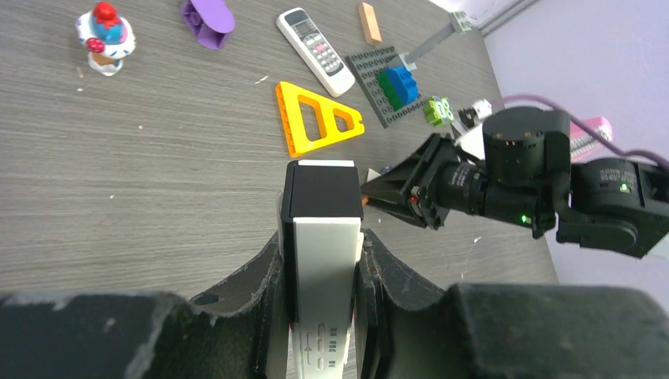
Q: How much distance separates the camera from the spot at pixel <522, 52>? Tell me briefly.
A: The depth of the spot at pixel <522, 52> is 0.867 m.
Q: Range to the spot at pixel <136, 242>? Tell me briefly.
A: The depth of the spot at pixel <136, 242> is 0.292 m.
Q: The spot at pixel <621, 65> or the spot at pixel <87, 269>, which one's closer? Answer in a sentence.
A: In the depth comparison of the spot at pixel <87, 269> and the spot at pixel <621, 65>, the closer one is the spot at pixel <87, 269>.
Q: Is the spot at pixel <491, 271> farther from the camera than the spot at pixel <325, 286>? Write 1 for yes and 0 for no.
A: 1
